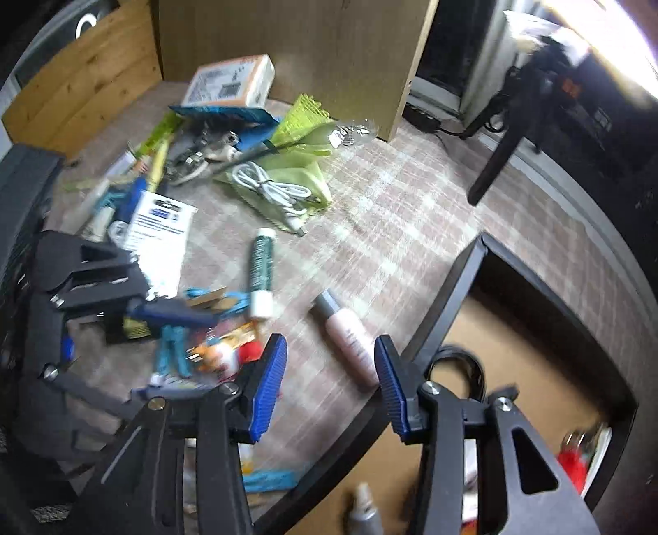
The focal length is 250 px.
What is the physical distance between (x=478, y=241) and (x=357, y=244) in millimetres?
94

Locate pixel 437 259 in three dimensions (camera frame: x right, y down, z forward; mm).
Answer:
(90, -14, 196)

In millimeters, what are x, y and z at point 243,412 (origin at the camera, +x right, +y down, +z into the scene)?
(-27, 44, 70)

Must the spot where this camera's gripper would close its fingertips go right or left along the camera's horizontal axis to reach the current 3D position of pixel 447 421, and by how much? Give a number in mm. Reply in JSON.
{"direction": "right", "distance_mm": 34}

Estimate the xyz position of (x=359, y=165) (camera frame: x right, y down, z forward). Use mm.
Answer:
(30, -108, 231)

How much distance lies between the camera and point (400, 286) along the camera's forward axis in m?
0.188

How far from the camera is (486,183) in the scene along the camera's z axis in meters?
0.195

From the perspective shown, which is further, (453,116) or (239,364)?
(453,116)

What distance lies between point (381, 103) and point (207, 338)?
0.268 metres

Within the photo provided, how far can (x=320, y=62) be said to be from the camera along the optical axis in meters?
0.206

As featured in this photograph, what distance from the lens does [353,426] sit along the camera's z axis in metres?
0.142

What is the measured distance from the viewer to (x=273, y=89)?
263 mm

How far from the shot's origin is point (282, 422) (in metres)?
0.154

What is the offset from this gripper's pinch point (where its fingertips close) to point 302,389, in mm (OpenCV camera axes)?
(-19, 42, 33)

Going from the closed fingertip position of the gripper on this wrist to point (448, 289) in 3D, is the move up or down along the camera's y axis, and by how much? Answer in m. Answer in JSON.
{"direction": "up", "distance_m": 0.027}

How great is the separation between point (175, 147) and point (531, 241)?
41.1cm

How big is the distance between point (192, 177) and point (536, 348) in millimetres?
374

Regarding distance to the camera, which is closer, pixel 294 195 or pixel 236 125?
pixel 294 195

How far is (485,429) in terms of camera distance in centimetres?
6.0

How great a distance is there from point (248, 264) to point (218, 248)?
0.108 feet

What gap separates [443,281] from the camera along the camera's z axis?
190 mm

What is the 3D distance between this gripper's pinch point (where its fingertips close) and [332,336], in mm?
38

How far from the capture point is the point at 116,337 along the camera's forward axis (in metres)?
0.160

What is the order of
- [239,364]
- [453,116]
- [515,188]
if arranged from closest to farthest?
[239,364]
[515,188]
[453,116]

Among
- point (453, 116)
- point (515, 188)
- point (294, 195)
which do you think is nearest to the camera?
point (294, 195)

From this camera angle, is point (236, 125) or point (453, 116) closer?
point (236, 125)

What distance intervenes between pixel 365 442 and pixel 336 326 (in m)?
0.076
